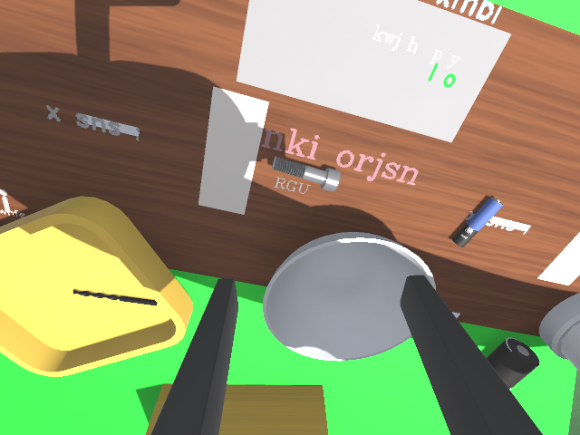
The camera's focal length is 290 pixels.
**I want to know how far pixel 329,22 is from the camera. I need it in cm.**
16.9

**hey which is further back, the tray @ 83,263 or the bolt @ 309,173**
tray

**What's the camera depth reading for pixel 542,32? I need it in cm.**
17.3

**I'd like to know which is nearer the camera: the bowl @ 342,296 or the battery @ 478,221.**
battery

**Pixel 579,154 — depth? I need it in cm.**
21.3

